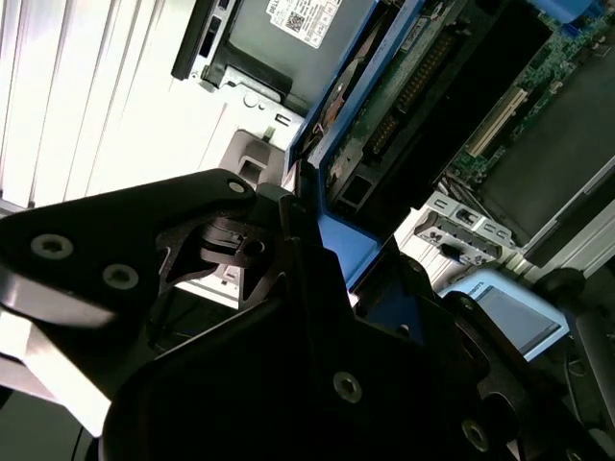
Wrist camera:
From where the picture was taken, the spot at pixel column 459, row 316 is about 11.8cm away.
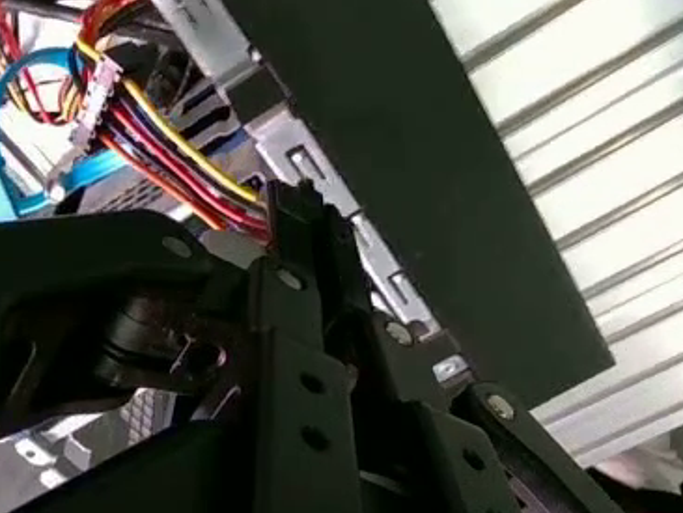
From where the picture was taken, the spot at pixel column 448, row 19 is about 34.1cm away.
